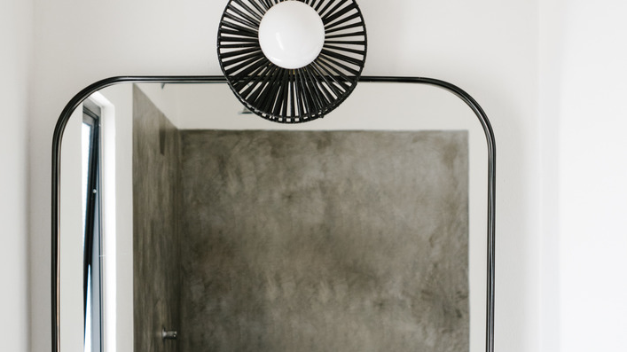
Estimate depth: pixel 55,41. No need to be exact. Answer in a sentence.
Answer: It's 1.9 m away.
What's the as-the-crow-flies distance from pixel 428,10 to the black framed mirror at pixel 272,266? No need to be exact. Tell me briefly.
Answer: ~0.6 m
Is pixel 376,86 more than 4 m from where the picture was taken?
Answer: nope
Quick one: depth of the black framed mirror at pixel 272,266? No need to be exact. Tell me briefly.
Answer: About 1.8 m from the camera.
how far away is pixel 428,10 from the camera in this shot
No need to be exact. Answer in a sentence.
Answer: It's about 1.8 m away.
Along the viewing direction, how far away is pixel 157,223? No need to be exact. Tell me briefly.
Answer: Roughly 1.8 m.
